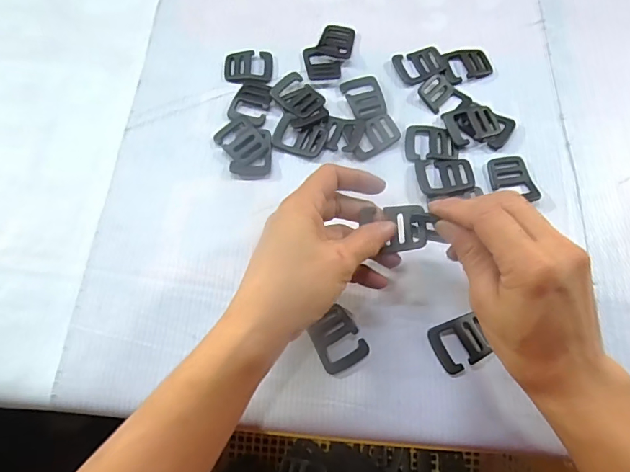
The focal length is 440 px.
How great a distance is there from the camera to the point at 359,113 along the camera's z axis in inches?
14.73

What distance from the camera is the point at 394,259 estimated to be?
292 mm

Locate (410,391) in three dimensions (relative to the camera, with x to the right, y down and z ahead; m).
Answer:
(0.064, 0.105, 0.296)

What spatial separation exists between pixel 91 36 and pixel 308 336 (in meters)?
0.34

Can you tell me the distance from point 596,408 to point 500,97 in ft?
0.85

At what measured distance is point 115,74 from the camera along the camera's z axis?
1.297 ft

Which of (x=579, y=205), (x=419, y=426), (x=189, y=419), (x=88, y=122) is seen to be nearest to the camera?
(x=189, y=419)

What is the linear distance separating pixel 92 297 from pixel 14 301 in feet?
0.19

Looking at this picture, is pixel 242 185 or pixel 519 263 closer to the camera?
pixel 519 263

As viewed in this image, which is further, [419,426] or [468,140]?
[468,140]

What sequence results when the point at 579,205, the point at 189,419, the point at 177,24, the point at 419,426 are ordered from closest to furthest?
the point at 189,419 → the point at 419,426 → the point at 579,205 → the point at 177,24

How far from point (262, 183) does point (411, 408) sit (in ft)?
0.65

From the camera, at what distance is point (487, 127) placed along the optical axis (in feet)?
1.19

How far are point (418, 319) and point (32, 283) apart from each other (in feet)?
0.93

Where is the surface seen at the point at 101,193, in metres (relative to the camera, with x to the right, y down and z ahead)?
(-0.170, -0.034, 0.351)

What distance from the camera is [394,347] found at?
1.009 feet

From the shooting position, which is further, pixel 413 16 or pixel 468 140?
pixel 413 16

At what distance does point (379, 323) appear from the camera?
1.031 feet

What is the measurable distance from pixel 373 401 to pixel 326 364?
39 millimetres

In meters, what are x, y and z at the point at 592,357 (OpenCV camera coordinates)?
(0.143, 0.063, 0.228)

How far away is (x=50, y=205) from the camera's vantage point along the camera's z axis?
1.137 ft

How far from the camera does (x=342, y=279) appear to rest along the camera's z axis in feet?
0.81

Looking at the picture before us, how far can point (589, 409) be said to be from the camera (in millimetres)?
225
